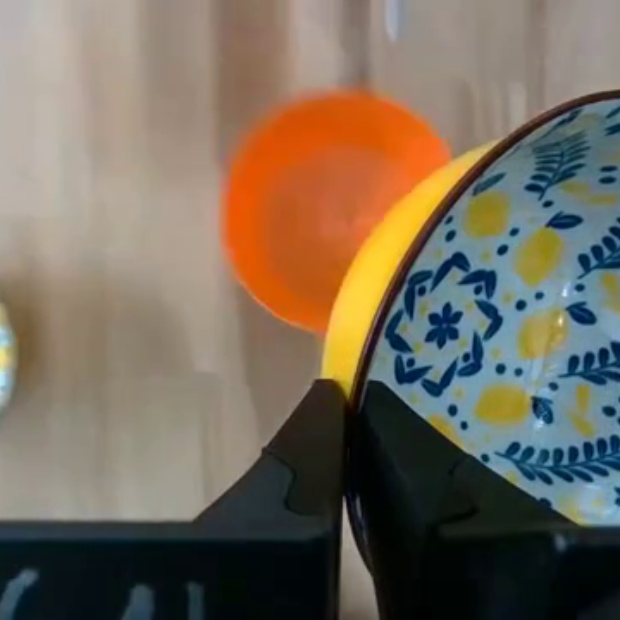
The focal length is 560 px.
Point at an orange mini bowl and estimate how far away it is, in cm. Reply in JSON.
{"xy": [341, 152], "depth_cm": 30.7}
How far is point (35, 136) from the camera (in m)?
0.314
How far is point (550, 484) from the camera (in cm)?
15.1
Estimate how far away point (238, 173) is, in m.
0.307
